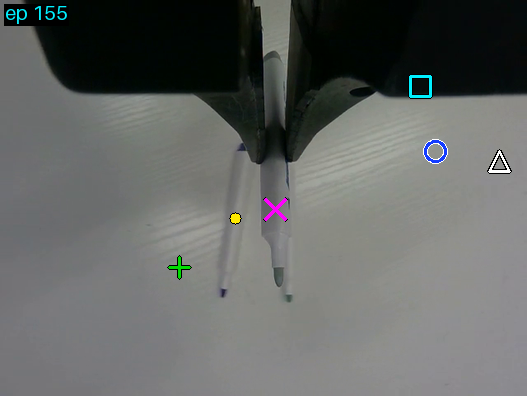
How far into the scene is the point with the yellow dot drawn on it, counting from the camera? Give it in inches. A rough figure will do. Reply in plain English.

About 9 inches from the camera.

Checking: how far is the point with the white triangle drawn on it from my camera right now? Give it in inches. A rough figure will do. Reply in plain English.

It's roughly 10 inches from the lens.

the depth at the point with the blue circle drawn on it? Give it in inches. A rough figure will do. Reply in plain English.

10 inches.

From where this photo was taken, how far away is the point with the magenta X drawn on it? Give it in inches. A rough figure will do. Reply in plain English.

The depth is 5 inches.

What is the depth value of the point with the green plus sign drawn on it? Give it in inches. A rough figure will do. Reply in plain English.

Its depth is about 9 inches.

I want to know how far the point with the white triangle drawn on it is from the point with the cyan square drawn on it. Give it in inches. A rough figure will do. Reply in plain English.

Best guess: 11 inches.

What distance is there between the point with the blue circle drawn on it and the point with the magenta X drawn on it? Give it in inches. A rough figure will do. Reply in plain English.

Close to 7 inches.

